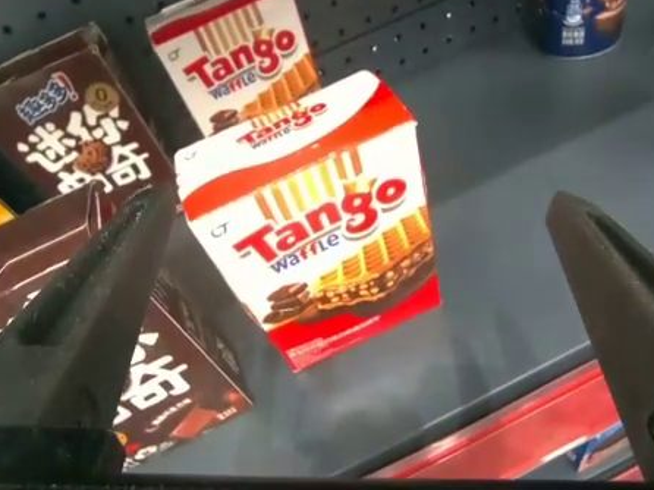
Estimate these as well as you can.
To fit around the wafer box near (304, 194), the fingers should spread 9.7 cm.
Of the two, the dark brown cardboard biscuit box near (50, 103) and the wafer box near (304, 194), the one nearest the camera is the wafer box.
